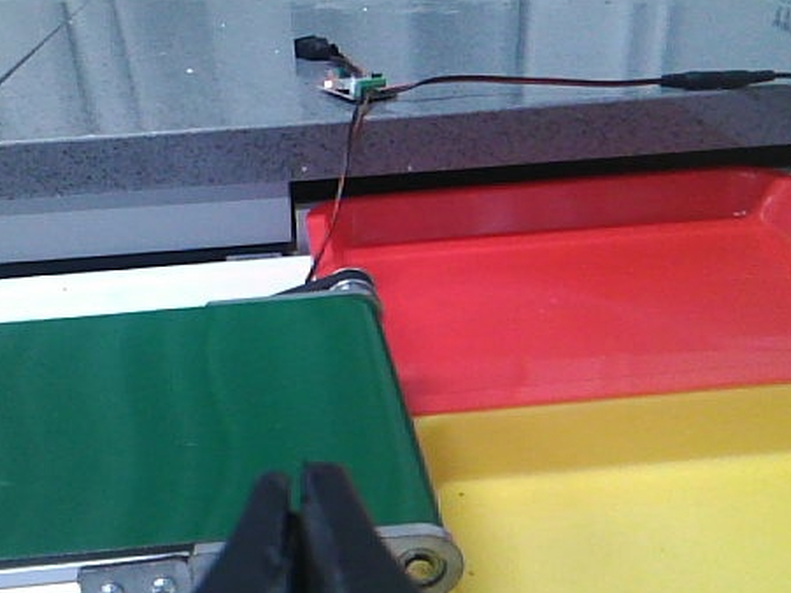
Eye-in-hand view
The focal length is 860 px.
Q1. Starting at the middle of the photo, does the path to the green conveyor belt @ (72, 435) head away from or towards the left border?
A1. Towards.

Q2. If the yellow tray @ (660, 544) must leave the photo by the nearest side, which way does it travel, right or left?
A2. Right.

